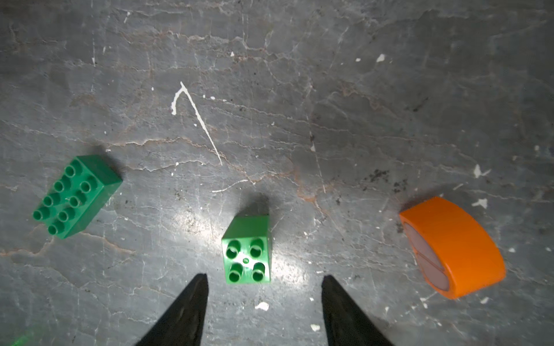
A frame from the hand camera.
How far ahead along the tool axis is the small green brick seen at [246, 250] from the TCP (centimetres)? Roughly 3.5 cm ahead of the tips.
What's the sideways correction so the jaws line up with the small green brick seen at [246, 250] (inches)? 0.6 in left to line up with the small green brick seen at [246, 250].
